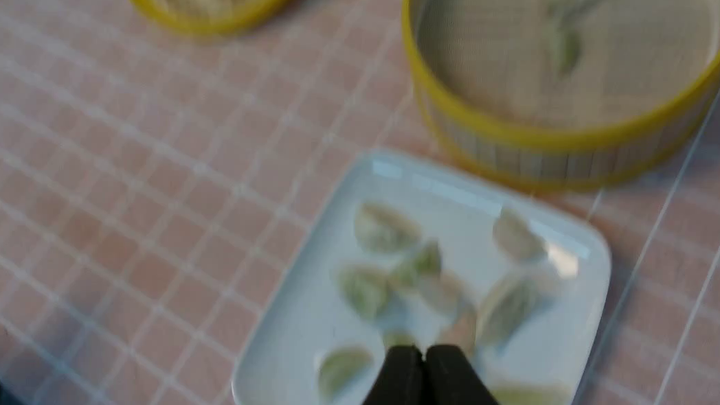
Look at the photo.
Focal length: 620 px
The distance between the lens and the surface at [14, 126] is 25.4 inches.
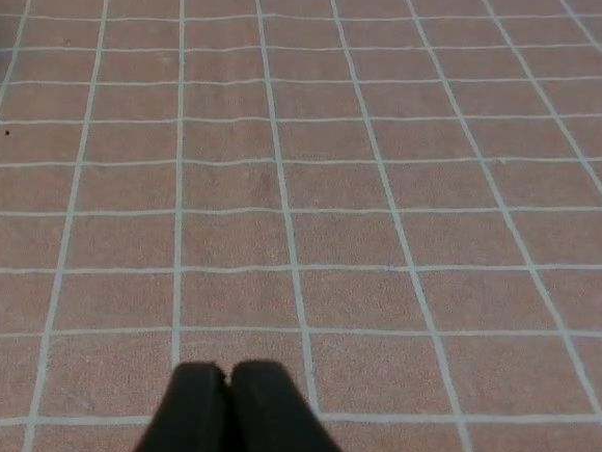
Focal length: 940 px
The distance between the lens and the surface at [363, 247] is 15.9 inches.
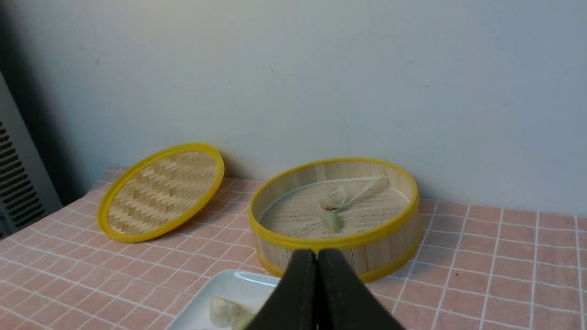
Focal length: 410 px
The distance between the lens and the surface at [69, 33] is 36.1 inches.
